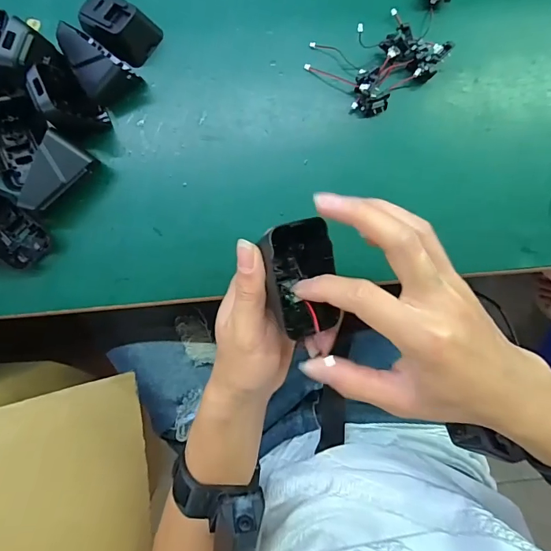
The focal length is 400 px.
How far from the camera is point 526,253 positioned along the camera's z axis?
0.354 meters

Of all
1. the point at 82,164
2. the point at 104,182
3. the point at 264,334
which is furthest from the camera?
the point at 104,182

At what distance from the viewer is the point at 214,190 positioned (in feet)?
1.142

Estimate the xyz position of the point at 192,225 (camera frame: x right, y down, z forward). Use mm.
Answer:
(-73, -46, 350)

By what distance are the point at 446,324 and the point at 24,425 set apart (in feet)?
1.107

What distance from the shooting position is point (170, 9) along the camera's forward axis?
339 mm

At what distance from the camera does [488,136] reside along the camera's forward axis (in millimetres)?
347

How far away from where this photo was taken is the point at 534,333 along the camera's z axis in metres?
1.131

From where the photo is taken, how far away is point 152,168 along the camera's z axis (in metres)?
0.345

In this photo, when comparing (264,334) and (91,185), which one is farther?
(91,185)

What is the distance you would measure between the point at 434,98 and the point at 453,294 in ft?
0.682

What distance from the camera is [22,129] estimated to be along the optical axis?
1.026 feet

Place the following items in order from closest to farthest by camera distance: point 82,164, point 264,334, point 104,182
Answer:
point 264,334, point 82,164, point 104,182

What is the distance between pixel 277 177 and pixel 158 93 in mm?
132

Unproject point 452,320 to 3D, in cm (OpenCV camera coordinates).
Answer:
(9.4, 2.2, 22.2)

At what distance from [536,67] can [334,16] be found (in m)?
0.189

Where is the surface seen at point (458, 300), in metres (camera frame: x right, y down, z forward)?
(0.100, 0.012, 0.226)

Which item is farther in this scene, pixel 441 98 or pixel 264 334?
pixel 441 98

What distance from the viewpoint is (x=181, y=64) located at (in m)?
0.339

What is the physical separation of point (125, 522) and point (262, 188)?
328 mm

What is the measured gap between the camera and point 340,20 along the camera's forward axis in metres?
0.334

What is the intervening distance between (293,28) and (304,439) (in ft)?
1.339
